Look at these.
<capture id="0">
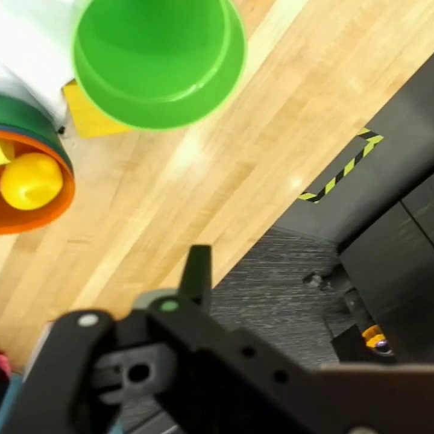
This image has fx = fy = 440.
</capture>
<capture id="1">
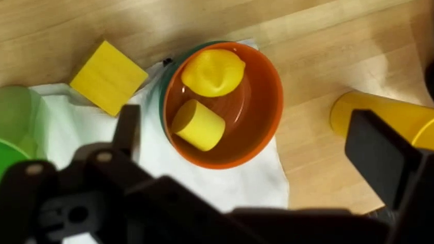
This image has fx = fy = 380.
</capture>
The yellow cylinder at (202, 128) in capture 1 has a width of 0.050 metres.
